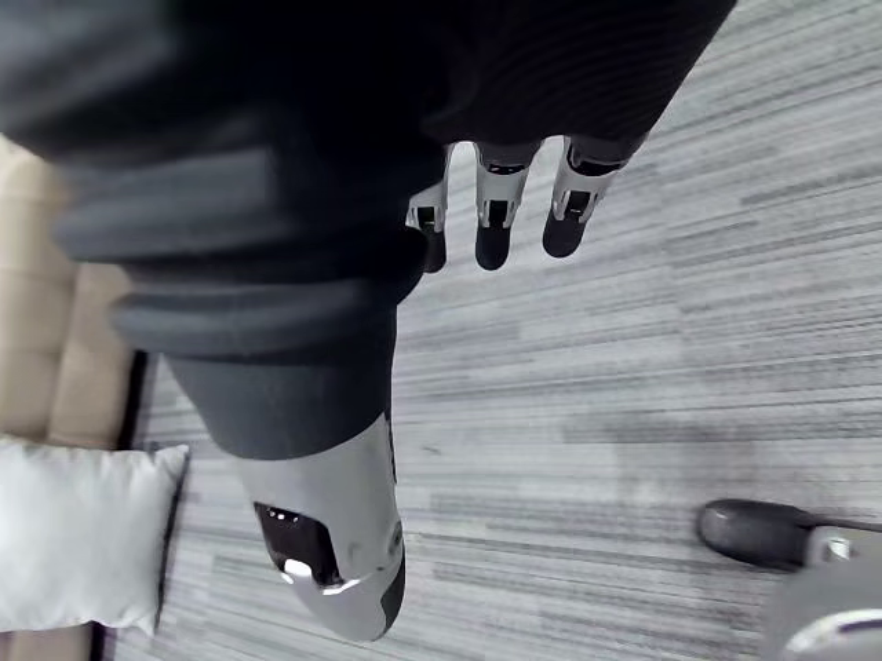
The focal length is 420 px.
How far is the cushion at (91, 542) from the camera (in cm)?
87.9
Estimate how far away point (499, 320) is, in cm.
68.4
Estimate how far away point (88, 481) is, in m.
0.919
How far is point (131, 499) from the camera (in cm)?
94.5
